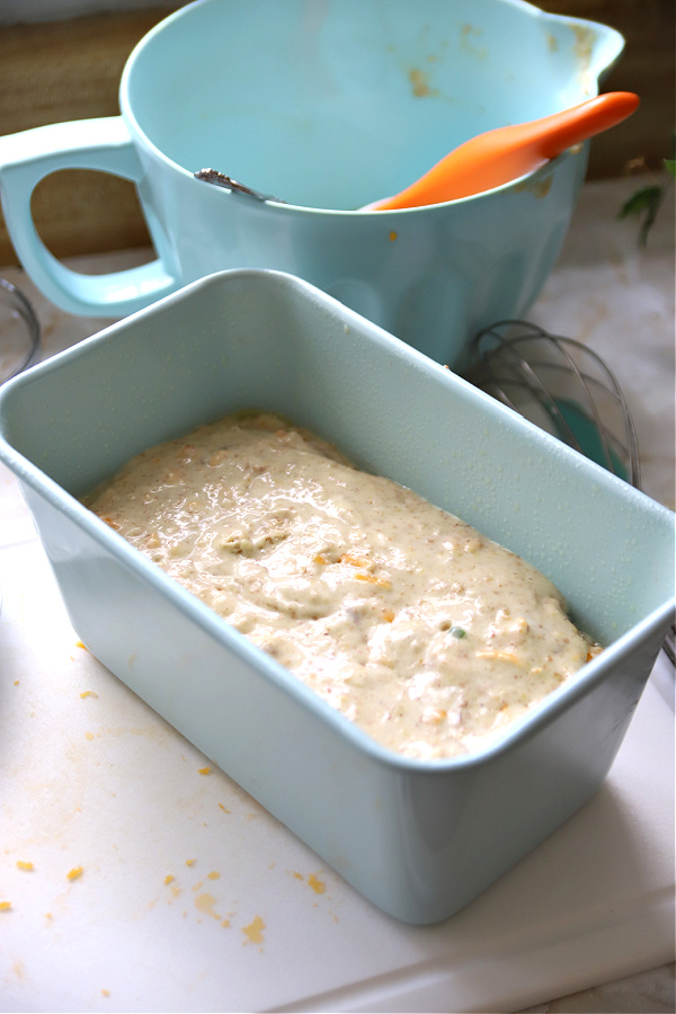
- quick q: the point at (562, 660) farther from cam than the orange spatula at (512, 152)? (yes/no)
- No
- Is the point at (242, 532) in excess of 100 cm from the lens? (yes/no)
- No
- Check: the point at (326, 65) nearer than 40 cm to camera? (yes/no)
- No
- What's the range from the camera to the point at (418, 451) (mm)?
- I'd say 711 mm.
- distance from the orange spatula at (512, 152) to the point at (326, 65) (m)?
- Approximately 0.155 m.
